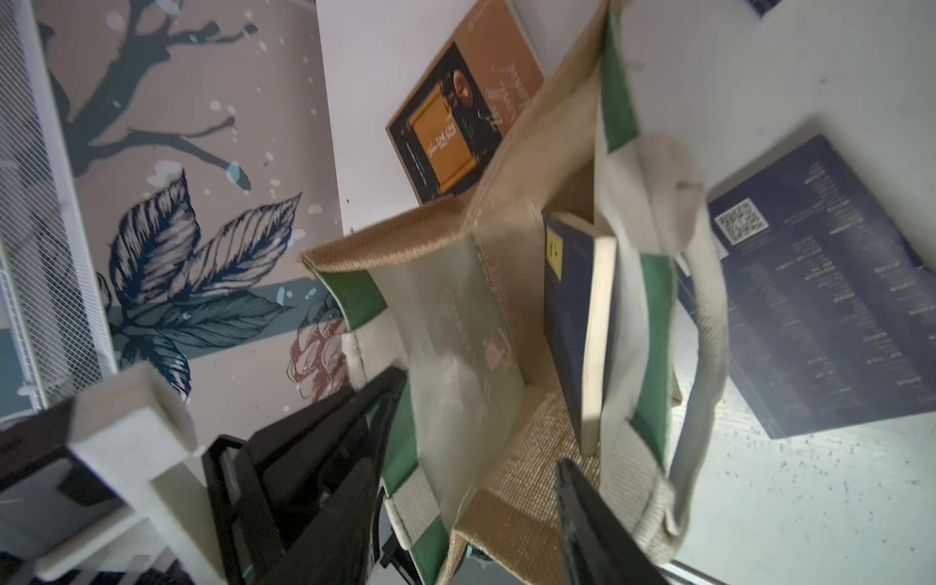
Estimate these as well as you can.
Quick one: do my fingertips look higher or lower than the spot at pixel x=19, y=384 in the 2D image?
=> lower
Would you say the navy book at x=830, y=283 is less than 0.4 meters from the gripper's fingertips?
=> yes
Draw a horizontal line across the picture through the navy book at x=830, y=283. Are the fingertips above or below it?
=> below
